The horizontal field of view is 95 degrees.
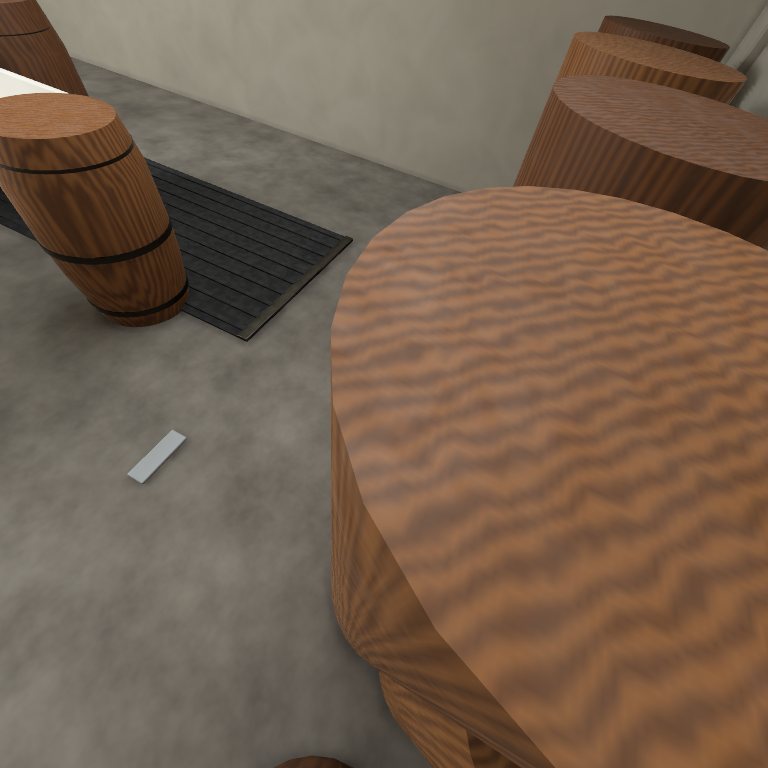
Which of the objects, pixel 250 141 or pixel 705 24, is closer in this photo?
pixel 705 24

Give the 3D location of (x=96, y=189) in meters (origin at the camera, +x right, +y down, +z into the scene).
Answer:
(-1.057, -0.715, 1.283)

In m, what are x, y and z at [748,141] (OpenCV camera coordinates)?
(0.700, -0.466, 0.671)

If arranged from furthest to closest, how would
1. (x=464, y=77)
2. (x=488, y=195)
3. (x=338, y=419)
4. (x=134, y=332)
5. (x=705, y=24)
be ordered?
(x=464, y=77) > (x=705, y=24) > (x=134, y=332) > (x=488, y=195) > (x=338, y=419)

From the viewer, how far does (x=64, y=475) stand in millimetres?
1342

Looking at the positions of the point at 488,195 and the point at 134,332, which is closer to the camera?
the point at 488,195

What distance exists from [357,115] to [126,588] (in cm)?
365.8

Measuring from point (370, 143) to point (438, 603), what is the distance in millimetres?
3818

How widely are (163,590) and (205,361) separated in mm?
992

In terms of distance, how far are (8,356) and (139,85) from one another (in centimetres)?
379.2

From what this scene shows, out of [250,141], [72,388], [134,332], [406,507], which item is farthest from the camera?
[250,141]

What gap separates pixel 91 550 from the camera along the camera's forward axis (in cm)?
121.0

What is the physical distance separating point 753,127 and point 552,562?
1.101 metres

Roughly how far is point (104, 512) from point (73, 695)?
0.526 metres

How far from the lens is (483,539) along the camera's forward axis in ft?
0.575

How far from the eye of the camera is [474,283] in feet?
0.983

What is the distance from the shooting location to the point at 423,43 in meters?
2.547

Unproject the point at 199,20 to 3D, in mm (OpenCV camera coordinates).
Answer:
(-1638, -3228, 3098)

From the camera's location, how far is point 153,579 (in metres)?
1.183

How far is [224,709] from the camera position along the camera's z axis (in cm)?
102.0

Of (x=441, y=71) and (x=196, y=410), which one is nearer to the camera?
(x=196, y=410)

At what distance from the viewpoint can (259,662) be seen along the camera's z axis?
1090 millimetres

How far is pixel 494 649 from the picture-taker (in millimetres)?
149
